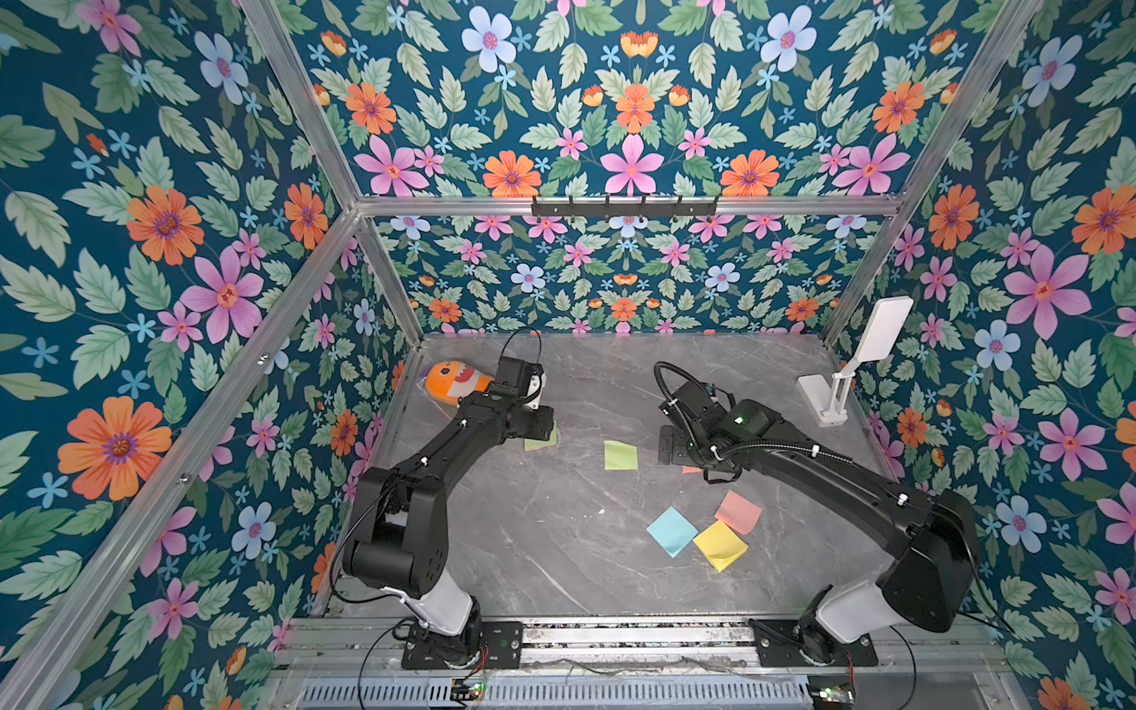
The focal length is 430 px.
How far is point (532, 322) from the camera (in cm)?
123.2
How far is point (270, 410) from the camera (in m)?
0.74
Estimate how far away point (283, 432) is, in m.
0.78
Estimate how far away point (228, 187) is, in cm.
65.7
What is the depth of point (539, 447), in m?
1.00
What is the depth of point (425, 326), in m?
1.24
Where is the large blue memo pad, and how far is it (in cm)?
(673, 531), 88.2 cm
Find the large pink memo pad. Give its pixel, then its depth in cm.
(738, 513), 90.1 cm
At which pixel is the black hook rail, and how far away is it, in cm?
(542, 206), 93.5 cm
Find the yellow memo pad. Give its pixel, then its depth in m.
(720, 545), 0.858 m
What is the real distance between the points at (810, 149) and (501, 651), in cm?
111.0
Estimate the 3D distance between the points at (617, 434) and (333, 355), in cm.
64.2
